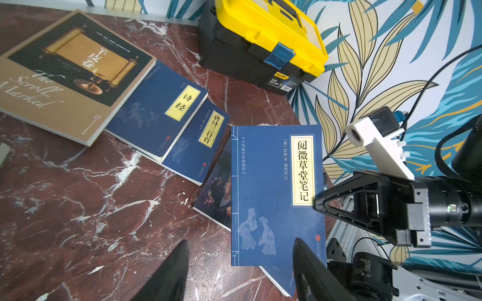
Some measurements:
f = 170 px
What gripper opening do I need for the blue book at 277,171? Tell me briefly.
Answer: About 116 mm.
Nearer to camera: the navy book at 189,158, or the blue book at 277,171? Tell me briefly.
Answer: the blue book
